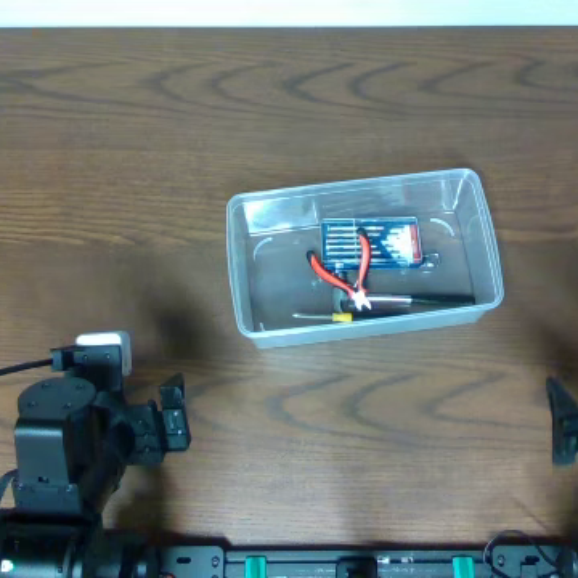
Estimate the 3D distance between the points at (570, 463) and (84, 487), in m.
0.417
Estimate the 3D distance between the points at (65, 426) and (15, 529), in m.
0.081
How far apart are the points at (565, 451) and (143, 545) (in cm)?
40.6
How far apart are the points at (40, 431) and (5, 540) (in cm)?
7.9
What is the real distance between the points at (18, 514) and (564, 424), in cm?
44.2
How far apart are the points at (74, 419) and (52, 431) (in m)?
0.023
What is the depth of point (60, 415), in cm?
53.3
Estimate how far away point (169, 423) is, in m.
0.685
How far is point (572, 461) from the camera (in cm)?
65.3
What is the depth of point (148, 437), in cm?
66.9
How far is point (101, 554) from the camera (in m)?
0.558
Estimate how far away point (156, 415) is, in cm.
66.3
